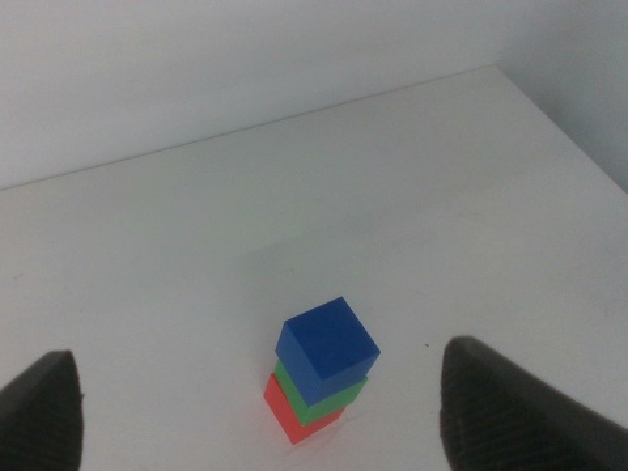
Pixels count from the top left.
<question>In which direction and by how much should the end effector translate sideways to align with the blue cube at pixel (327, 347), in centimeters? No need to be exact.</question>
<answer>right: 5 cm</answer>
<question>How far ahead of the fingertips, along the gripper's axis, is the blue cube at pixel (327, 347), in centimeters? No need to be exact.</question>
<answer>~26 cm</answer>
